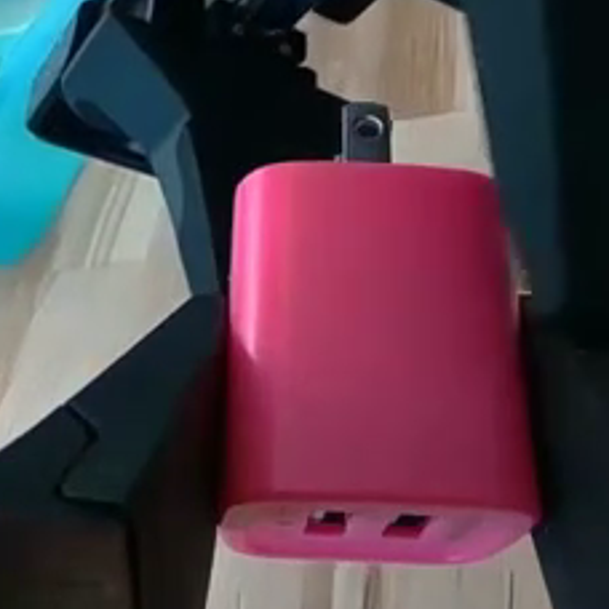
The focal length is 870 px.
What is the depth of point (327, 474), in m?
0.081
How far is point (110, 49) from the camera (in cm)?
15.3
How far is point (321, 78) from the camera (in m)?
0.378
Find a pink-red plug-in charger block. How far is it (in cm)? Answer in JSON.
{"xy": [377, 466], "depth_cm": 8.2}
